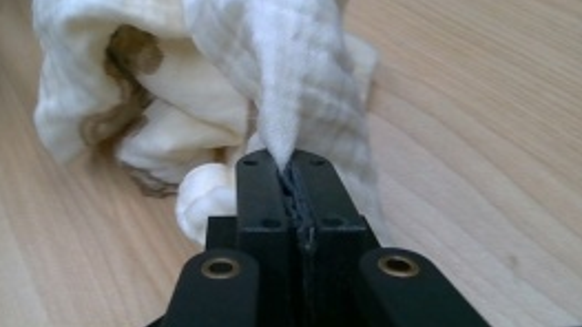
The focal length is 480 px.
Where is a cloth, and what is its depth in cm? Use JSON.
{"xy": [162, 5], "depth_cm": 15.3}
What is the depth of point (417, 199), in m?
0.174
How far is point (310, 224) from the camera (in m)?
0.081
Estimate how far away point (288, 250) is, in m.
0.079
